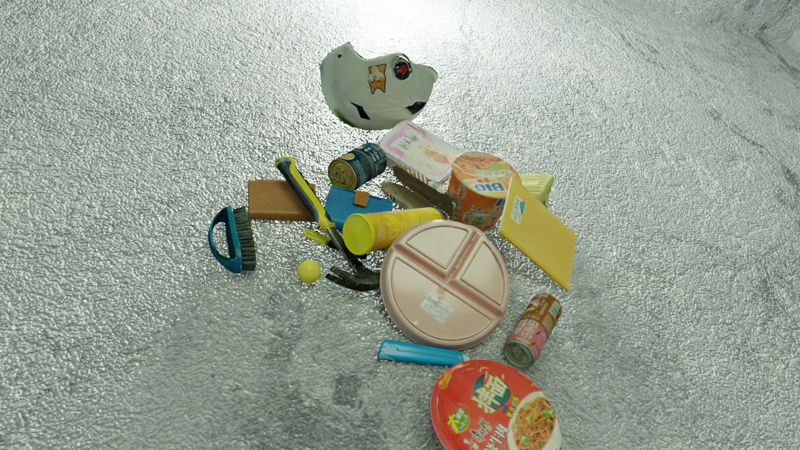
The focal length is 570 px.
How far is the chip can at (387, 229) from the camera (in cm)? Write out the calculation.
Edges: (344, 242), (441, 213)
Real span across the line of sight: about 18.6 cm
Apparent span = sqrt((441 - 344)^2 + (242 - 213)^2) = 101 px
Distance = focal length * real span / apparent span = 570 * 18.6 / 101 = 105.0 cm
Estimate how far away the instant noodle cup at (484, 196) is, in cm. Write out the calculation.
Edges: (482, 152), (482, 230)
Real span across the line of sight: about 16.5 cm
Apparent span = 230 - 152 = 78 px
Distance = focal length * real span / apparent span = 570 * 16.5 / 78 = 120.6 cm
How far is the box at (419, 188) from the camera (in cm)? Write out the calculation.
Edges: (393, 166), (453, 208)
Real span across the line of sight: about 15.1 cm
Apparent span = sqrt((453 - 393)^2 + (208 - 166)^2) = 73 px
Distance = focal length * real span / apparent span = 570 * 15.1 / 73 = 117.9 cm
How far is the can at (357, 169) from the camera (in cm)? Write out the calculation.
Edges: (331, 182), (385, 153)
Real span across the line of sight: about 12.8 cm
Apparent span = sqrt((385 - 331)^2 + (182 - 153)^2) = 61 px
Distance = focal length * real span / apparent span = 570 * 12.8 / 61 = 119.6 cm
